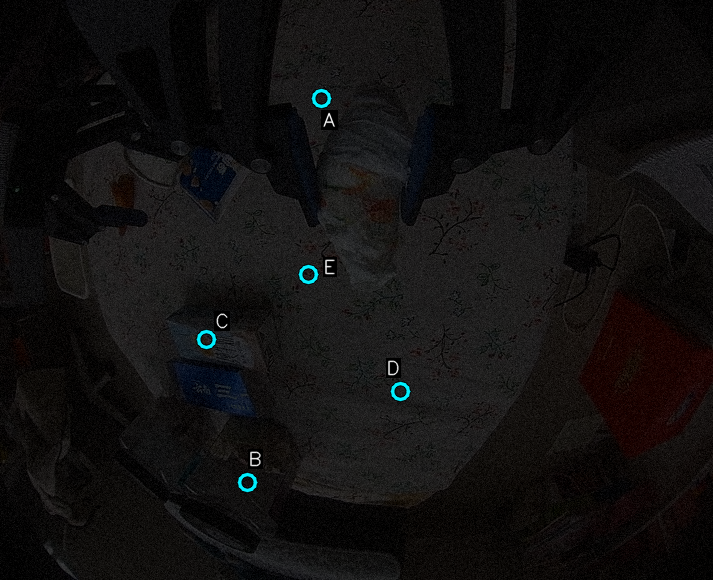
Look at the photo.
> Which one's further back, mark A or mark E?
mark E
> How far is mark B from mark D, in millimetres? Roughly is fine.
194 millimetres
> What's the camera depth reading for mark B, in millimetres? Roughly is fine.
217 millimetres
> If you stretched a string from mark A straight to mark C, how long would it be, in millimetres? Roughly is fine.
236 millimetres
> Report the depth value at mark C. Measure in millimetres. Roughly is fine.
231 millimetres
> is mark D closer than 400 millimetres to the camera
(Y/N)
Y
